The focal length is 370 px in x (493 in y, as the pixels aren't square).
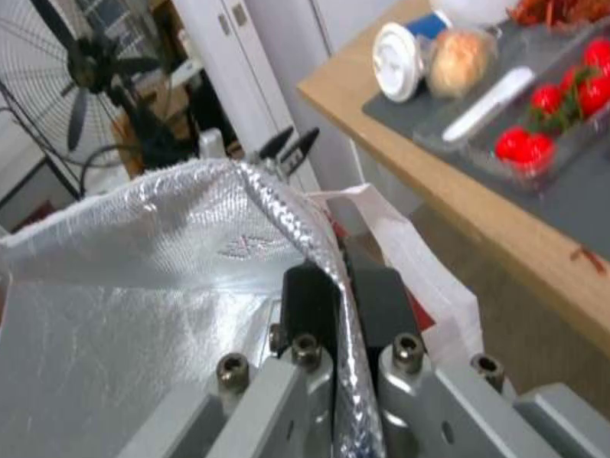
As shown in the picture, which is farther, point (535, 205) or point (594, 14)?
point (594, 14)

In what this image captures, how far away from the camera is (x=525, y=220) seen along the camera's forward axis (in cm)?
32.8

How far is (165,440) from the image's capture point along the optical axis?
0.071 m

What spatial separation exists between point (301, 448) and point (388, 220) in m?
0.119

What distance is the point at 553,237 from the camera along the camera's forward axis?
0.992 feet

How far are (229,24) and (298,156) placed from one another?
786 millimetres

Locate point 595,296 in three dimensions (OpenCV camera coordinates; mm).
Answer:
(202, 35, 256)

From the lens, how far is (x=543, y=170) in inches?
13.06

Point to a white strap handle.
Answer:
(425, 265)

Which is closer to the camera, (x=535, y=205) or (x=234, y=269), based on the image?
(x=234, y=269)

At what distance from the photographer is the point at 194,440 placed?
0.076m

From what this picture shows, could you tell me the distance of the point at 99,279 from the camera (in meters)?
0.176

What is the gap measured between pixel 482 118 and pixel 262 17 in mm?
997

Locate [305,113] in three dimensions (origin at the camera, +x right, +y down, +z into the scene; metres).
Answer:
(-0.001, -0.328, 1.425)

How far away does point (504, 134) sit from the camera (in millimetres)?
373

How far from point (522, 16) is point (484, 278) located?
844 mm

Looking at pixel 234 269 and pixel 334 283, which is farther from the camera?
pixel 234 269

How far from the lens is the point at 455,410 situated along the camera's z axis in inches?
3.01
